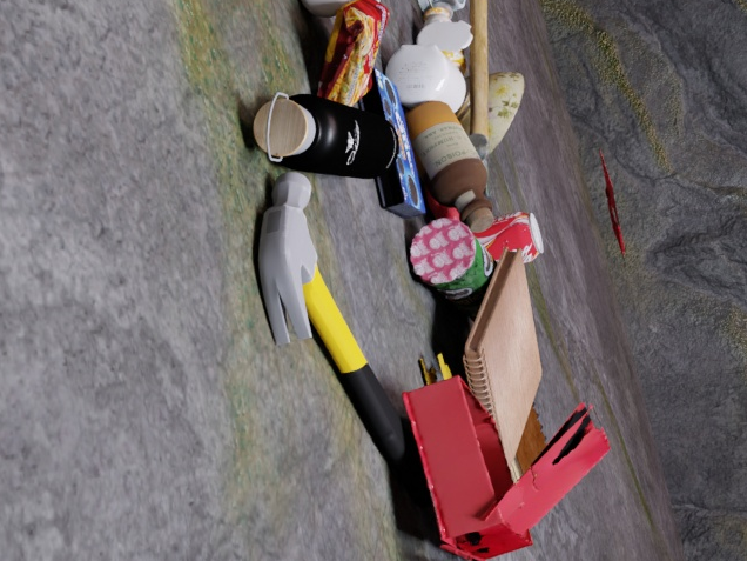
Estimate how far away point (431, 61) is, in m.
1.246
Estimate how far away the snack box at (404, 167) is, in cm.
113.5
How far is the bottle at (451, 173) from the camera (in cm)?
119.6
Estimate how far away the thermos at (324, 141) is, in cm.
88.2
